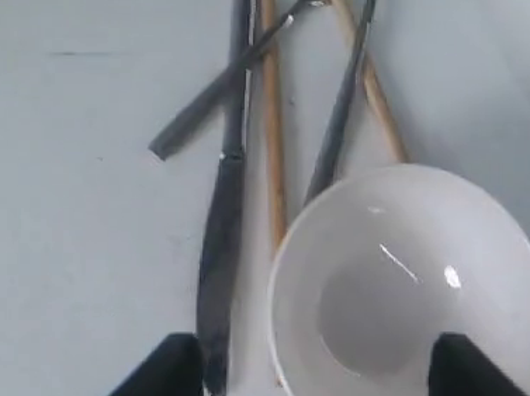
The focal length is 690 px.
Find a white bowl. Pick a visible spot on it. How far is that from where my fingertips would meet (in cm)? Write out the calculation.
Where the fingertips would meet: pixel (318, 383), depth ≈ 12.0 cm
White bowl: pixel (402, 257), depth ≈ 29.1 cm
Ahead = object depth − fingertip depth = 29.1 − 12.0 = 17.1 cm
Right of the fingertips ≈ 3.8 cm
Down from the fingertips ≈ -0.7 cm
Straight-line distance = √(ahead² + right² + down²) = √(17.1² + 3.8² + (-0.7)²) = 17.5 cm
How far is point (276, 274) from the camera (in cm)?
24.9
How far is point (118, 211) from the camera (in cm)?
28.0
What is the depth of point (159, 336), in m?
0.271
